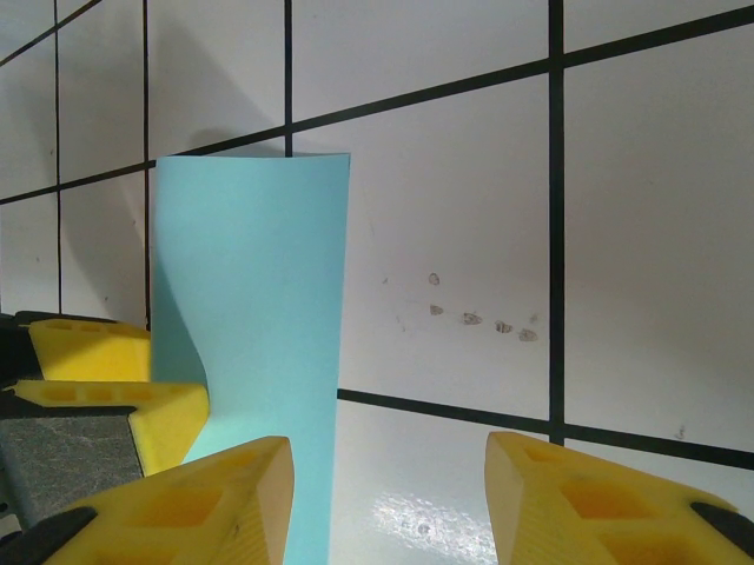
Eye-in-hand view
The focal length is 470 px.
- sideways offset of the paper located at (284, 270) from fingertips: left by 1.5 inches
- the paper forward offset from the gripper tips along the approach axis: 3.9 inches
